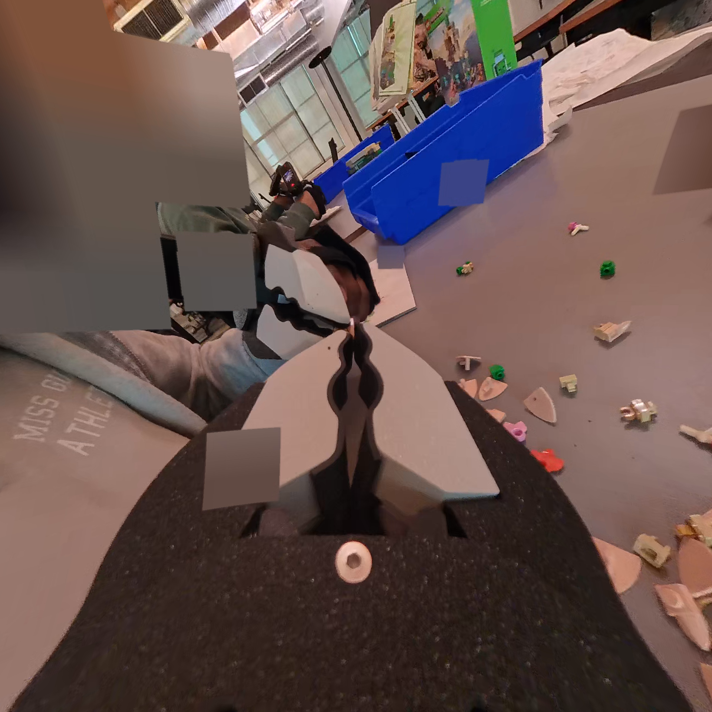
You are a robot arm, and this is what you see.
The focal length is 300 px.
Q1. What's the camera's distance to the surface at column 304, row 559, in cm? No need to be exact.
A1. 5 cm

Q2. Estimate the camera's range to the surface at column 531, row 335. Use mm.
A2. 219 mm

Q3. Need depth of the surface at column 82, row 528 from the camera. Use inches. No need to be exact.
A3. 6 in

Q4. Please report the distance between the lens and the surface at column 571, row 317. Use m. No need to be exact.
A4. 0.21 m

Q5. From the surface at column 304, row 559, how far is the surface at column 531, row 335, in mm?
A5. 224 mm

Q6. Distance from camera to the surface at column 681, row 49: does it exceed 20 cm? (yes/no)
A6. yes

